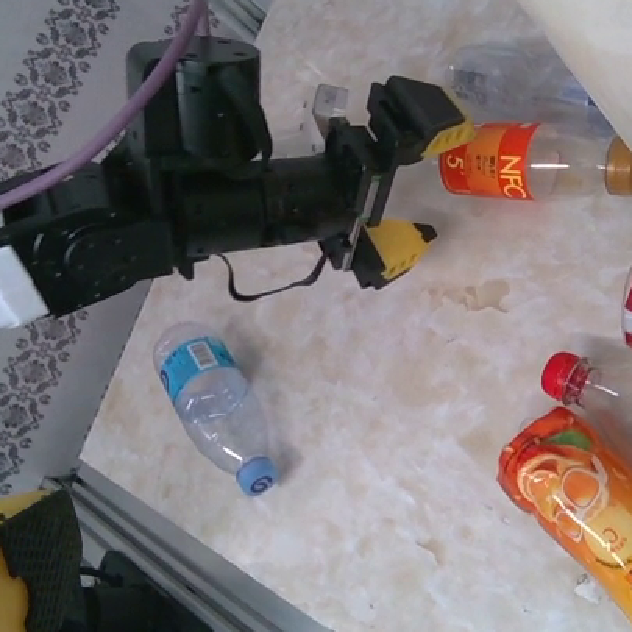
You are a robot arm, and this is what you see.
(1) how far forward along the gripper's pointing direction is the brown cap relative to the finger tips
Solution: ~33.3 centimetres.
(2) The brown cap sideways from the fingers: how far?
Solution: 17.0 centimetres to the right.
